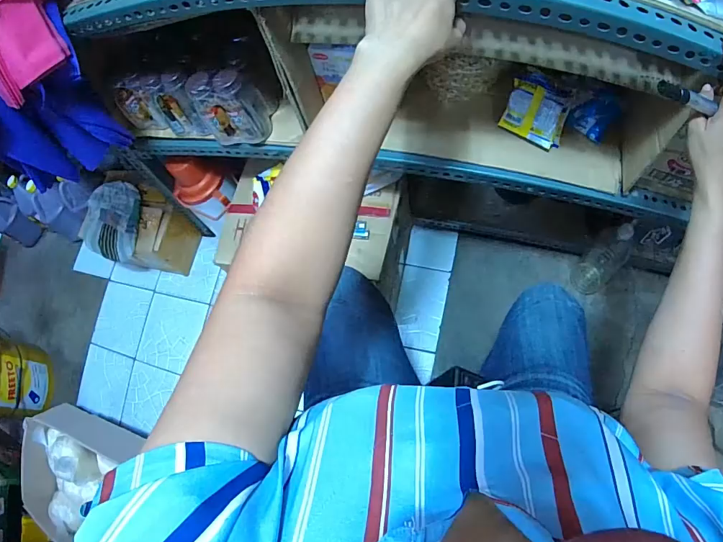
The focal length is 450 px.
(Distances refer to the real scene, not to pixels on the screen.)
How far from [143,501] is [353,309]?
49.9 cm

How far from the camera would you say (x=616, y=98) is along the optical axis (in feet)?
1.90

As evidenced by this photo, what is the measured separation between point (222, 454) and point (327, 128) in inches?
9.42

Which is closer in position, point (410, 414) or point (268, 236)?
point (410, 414)

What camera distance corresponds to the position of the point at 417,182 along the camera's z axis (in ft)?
3.38

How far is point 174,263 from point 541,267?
94.2cm

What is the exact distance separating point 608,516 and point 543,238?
36.77 inches

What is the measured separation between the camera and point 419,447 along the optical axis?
0.24 meters

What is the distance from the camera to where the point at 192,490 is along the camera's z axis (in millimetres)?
191

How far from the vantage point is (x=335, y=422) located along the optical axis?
0.27 m

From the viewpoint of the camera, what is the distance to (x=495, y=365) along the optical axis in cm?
62.6

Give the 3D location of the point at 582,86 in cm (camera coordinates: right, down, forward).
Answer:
(33.6, -29.6, 58.6)

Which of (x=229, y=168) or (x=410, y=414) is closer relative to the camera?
(x=410, y=414)

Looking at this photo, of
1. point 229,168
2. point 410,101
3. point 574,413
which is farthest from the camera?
point 229,168

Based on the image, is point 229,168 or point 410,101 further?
point 229,168

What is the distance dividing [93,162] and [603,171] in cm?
79.7

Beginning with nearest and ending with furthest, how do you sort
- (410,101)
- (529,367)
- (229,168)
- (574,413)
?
(574,413) → (529,367) → (410,101) → (229,168)

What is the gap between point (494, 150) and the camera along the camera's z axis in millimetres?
646

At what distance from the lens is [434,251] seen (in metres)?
1.07

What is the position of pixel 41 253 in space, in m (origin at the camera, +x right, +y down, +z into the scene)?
(-1.135, -0.084, 1.270)

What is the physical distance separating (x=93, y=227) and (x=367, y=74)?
1.03 m

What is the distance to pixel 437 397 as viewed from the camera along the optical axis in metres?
0.29

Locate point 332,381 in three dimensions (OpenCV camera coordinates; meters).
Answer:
(-0.041, 0.149, 0.588)
